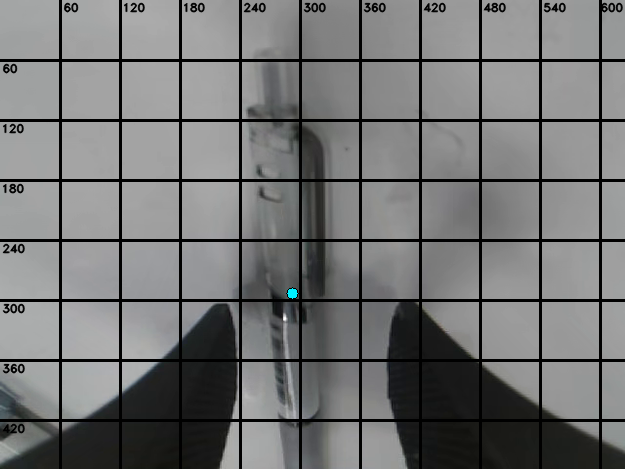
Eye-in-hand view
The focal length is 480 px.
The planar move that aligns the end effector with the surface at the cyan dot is 0.2 in left and 0.4 in up.
